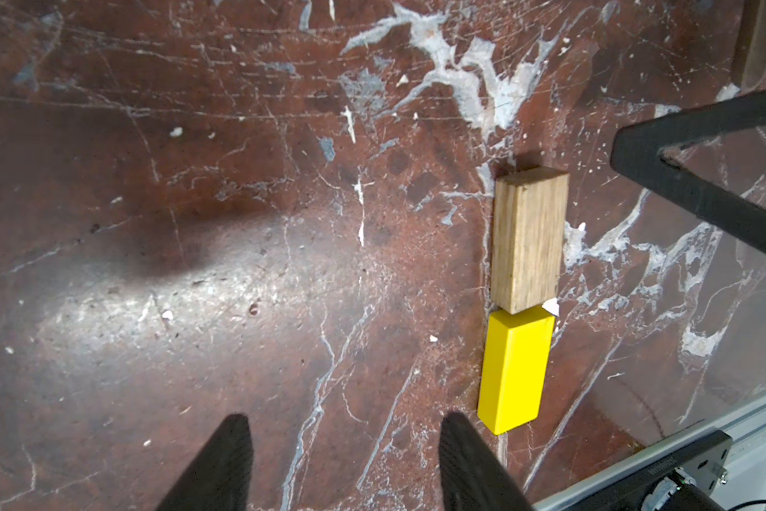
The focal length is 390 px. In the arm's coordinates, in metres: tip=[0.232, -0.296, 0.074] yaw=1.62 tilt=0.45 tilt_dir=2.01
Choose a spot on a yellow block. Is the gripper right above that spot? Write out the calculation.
Yellow block: at (519, 334)
Going straight down, the gripper lands at: (279, 307)
Offset right in the image ≈ 0.112 m
Offset up in the image ≈ -0.032 m
Image right, in the arm's axes = (cos(yaw), sin(yaw)) = (cos(1.62), sin(1.62)) = (-0.049, 0.999)
Image up, in the arm's axes = (-sin(yaw), cos(yaw)) = (-0.999, -0.049)
Move = offset right × image right + offset up × image up = 0.112 × (-0.049, 0.999) + (-0.032) × (-0.999, -0.049) = (0.026, 0.113) m
Target = tip + move = (0.232, -0.296) + (0.026, 0.113) = (0.258, -0.183) m
Distance to move = √(0.026² + 0.113²) = 0.116 m
Lined up (within 0.02 m)? 0.116 ≥ 0.02, so no
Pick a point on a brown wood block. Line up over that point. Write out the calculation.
Brown wood block: at (530, 195)
Going straight down, the gripper lands at: (279, 307)
Offset right in the image ≈ 0.106 m
Offset up in the image ≈ 0.035 m
Image right, in the arm's axes = (cos(yaw), sin(yaw)) = (cos(1.62), sin(1.62)) = (-0.049, 0.999)
Image up, in the arm's axes = (-sin(yaw), cos(yaw)) = (-0.999, -0.049)
Move = offset right × image right + offset up × image up = 0.106 × (-0.049, 0.999) + 0.035 × (-0.999, -0.049) = (-0.040, 0.104) m
Target = tip + move = (0.232, -0.296) + (-0.040, 0.104) = (0.192, -0.192) m
Distance to move = √((-0.040)² + 0.104²) = 0.111 m
Already lined up (within 0.02 m)? 0.111 ≥ 0.02, so no
